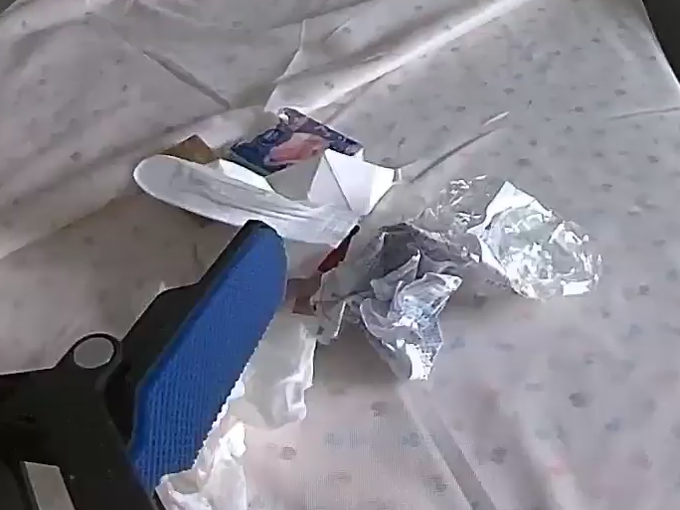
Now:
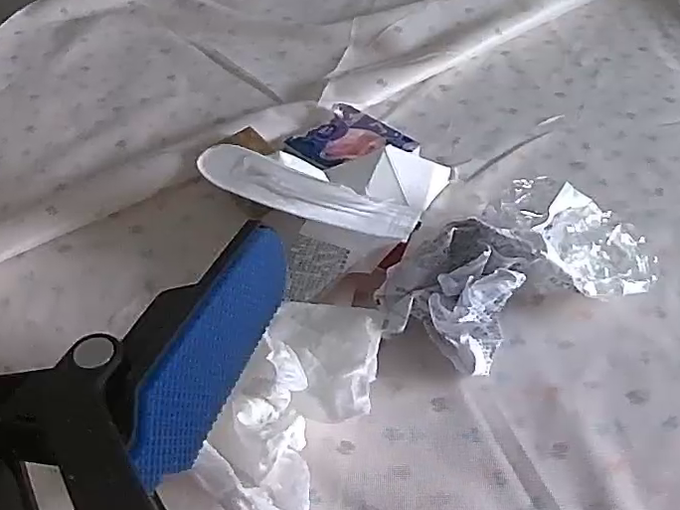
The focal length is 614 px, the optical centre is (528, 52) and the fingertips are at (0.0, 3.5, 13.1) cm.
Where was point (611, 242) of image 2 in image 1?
[553, 241]
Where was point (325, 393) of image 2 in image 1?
[262, 399]
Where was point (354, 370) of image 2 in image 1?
[289, 376]
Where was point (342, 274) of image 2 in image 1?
[287, 279]
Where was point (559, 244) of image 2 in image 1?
[496, 245]
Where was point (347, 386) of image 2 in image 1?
[282, 392]
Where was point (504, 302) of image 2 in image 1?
[442, 305]
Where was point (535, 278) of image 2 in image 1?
[472, 281]
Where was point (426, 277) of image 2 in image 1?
[360, 283]
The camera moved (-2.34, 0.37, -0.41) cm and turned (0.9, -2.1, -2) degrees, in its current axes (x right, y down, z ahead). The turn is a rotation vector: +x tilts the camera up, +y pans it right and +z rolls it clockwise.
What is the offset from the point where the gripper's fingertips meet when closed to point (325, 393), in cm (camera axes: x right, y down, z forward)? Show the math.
Same point in image 1: (262, 399)
Lens distortion: too large to triangulate
Depth by eye ≈ 20.5 cm
Right of the camera ≈ -8.0 cm
Down from the camera ≈ 13.4 cm
Offset = (right, down, depth) - fingertips = (-8.0, 13.4, 20.5) - (0.0, 3.5, 13.1) = (-8.0, 9.9, 7.4) cm
If I closed now, would that point be between the fingertips? no
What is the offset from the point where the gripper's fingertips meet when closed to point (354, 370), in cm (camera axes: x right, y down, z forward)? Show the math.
Same point in image 1: (289, 376)
Lens distortion: too large to triangulate
Depth by eye ≈ 21.2 cm
Right of the camera ≈ -6.9 cm
Down from the camera ≈ 12.6 cm
Offset = (right, down, depth) - fingertips = (-6.9, 12.6, 21.2) - (0.0, 3.5, 13.1) = (-6.9, 9.1, 8.1) cm
If I closed now, would that point be between the fingertips? no
